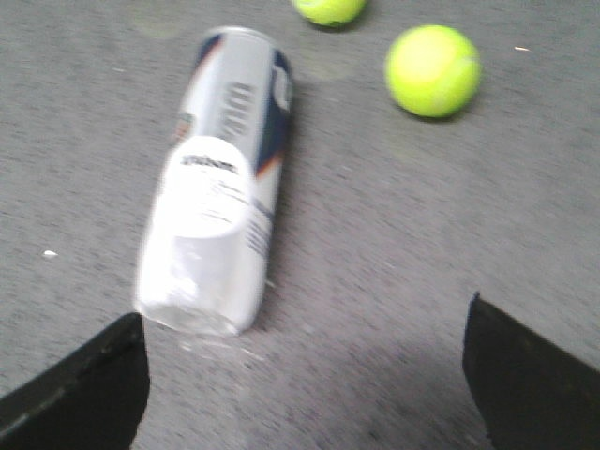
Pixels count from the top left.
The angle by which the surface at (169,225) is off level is 17 deg.
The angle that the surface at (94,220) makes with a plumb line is 90 deg.
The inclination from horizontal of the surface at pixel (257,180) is 55 deg.
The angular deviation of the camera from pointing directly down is 29 deg.
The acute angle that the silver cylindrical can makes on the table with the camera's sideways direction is 84 deg.
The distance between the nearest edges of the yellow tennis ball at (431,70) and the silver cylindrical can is 7.3 cm.
